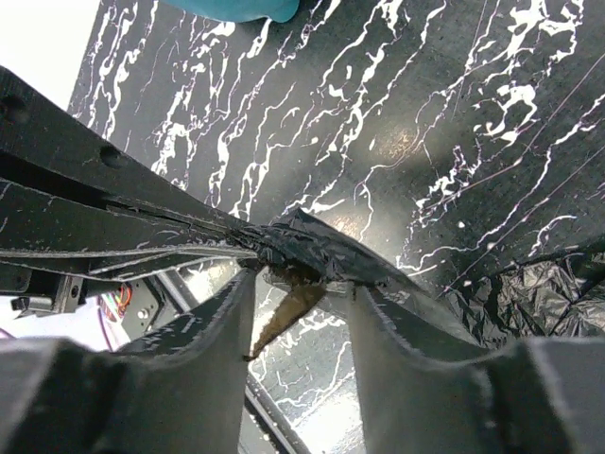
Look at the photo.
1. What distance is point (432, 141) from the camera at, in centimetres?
I'd say 30.1 cm.
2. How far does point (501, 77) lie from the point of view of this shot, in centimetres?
27.0 cm or so.
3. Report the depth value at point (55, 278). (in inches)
6.4 in.
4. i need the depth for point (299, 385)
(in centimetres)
I'd say 40.3 cm.
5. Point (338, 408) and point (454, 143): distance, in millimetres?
It comes to 279 mm.
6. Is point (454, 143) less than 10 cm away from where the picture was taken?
No
